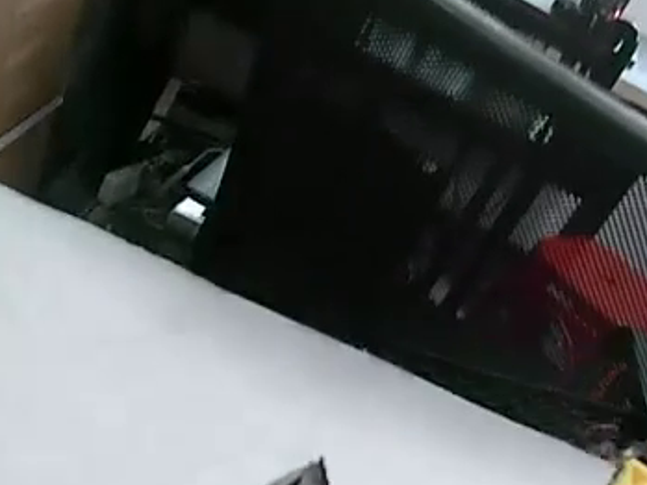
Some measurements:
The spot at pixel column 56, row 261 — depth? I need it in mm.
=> approx. 449 millimetres
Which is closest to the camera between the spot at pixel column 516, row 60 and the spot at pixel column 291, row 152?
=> the spot at pixel column 516, row 60
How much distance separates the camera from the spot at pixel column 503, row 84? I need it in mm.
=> approx. 582 millimetres
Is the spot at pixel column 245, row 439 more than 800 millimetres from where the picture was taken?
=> no
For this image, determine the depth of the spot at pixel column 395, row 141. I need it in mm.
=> approx. 650 millimetres
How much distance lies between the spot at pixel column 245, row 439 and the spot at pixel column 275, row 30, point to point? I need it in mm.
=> approx. 338 millimetres
